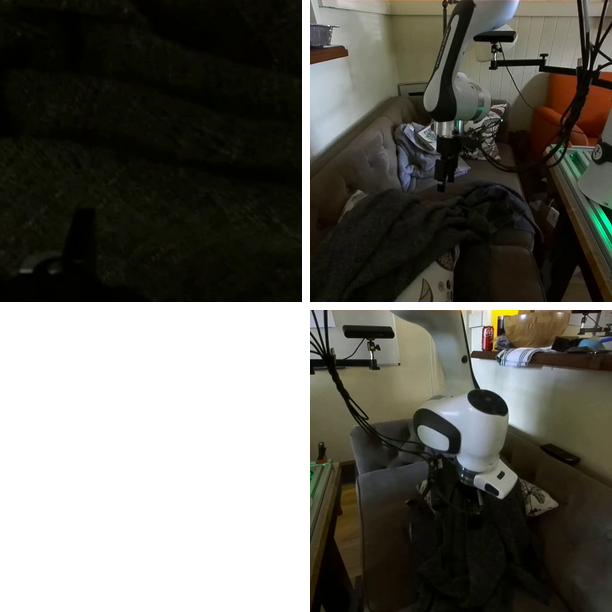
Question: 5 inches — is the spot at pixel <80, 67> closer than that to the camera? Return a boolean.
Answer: False

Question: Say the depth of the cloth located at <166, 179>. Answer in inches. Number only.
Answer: 9.5

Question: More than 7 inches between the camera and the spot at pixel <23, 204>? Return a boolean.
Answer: True

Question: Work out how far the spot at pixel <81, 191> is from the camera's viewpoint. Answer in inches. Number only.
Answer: 10.1

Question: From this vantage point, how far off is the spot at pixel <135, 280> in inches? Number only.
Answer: 11.6

